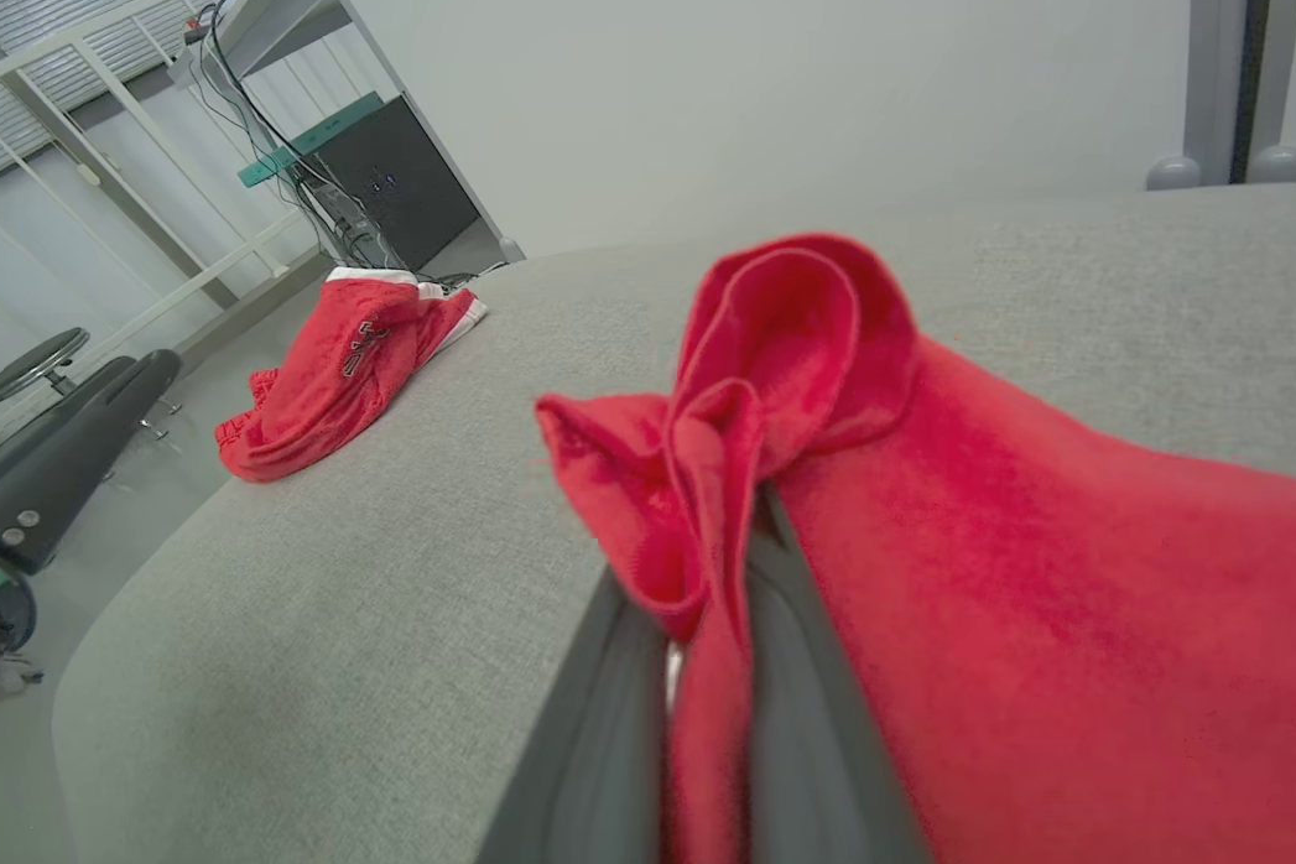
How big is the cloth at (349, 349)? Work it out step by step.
True size ≈ 18.5 cm
Endpoints: (226, 467), (420, 282)
Size in the image = √((420 − 226)² + (467 − 282)²) = 268 px
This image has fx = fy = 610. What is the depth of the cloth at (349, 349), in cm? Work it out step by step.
Depth = focal length × true size ÷ size in the image = 610 × 18.5 ÷ 268 = 42.1 cm
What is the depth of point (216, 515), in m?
0.414
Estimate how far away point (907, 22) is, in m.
0.522
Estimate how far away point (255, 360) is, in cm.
215.3
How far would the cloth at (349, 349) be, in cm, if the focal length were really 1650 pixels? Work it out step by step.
Depth = focal length × true size ÷ size in the image = 1650 × 18.5 ÷ 268 = 113.9 cm
